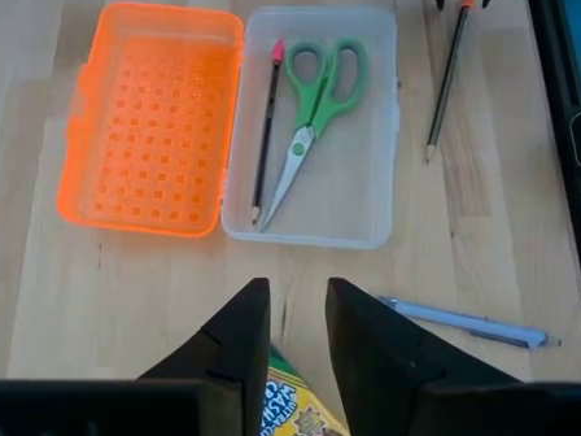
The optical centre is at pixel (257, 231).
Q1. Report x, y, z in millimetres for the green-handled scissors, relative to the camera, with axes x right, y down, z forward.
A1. (56, -113, 377)

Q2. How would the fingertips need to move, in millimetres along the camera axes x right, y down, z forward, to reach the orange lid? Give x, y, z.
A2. (-110, -128, 288)

